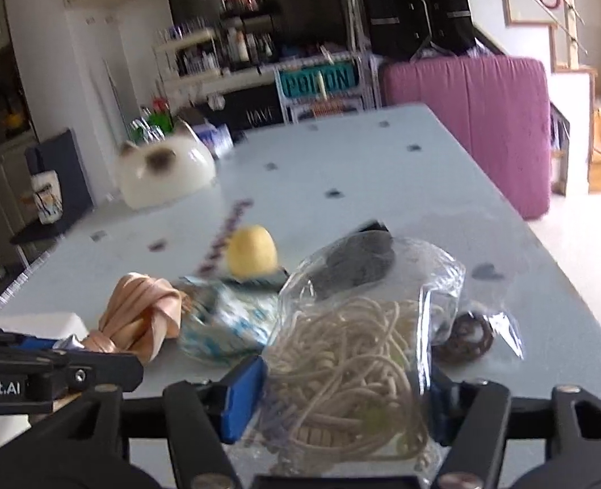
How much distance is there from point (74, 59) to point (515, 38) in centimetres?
219.6

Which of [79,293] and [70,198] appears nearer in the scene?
[79,293]

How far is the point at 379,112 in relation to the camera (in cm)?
99.4

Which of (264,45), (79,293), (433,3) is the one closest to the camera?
(79,293)

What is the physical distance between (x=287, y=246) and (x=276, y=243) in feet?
0.063

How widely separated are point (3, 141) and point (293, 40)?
1875mm

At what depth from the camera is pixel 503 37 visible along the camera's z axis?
64.27 inches

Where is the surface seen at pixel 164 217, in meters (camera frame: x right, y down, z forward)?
(-0.217, -0.044, 0.650)

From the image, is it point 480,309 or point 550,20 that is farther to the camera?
point 550,20

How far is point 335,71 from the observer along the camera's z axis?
5.979 feet

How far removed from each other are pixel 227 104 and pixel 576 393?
2.125 meters

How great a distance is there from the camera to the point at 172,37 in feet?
6.354

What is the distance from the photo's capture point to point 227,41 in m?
1.923

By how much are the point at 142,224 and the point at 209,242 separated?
182 mm

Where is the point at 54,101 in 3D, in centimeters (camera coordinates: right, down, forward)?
(-137.6, -79.0, 195.7)

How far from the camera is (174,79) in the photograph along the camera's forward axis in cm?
199.3

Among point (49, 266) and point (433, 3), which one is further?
point (433, 3)

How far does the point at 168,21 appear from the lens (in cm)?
217.6

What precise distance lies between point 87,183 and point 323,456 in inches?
94.94

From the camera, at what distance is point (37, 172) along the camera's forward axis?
68.88 inches

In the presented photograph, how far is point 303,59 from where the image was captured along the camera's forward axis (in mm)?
1845

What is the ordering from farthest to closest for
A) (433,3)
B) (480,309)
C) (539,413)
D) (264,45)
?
(264,45), (433,3), (480,309), (539,413)

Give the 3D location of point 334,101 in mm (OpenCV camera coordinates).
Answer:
(149, -662, 1875)
